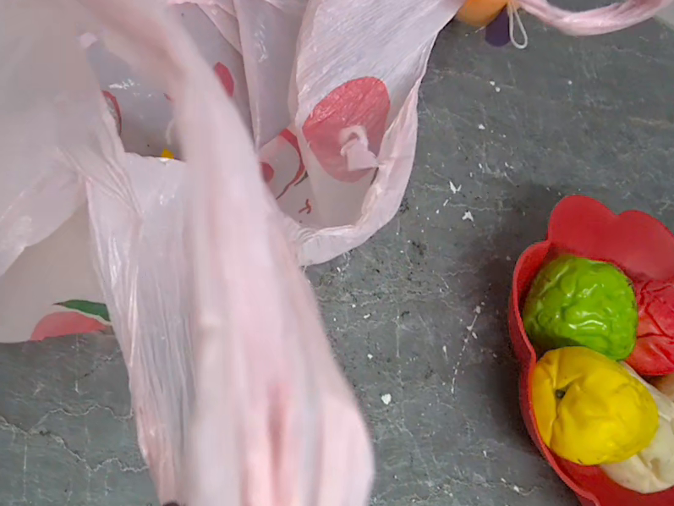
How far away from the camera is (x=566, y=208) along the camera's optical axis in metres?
0.491

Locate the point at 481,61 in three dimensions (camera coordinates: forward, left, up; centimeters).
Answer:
(57.7, -12.7, 17.0)

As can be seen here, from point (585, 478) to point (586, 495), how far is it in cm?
3.6

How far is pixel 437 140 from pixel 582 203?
0.115 metres

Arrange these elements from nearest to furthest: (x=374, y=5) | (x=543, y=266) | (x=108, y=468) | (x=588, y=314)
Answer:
(x=374, y=5) → (x=108, y=468) → (x=588, y=314) → (x=543, y=266)

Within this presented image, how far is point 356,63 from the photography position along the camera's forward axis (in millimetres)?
271

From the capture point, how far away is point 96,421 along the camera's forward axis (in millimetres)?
296

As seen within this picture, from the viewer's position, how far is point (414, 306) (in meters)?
0.447

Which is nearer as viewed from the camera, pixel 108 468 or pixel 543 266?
pixel 108 468

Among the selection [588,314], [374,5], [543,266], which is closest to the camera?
[374,5]

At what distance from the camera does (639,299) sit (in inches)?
19.42

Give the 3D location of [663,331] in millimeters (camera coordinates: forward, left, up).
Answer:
(487, -224, -51)

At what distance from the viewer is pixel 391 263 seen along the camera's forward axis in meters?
0.446

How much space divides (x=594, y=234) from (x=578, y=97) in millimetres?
184

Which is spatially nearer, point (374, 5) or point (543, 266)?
point (374, 5)

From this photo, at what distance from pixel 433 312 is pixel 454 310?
0.020 metres

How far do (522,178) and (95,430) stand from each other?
1.370 feet

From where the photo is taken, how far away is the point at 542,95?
61.2 centimetres

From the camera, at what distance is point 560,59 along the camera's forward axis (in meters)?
0.648

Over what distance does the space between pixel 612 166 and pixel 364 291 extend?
33.9cm

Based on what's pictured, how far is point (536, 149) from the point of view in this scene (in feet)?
1.907

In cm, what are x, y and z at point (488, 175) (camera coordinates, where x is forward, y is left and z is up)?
(53.3, -12.1, 6.4)
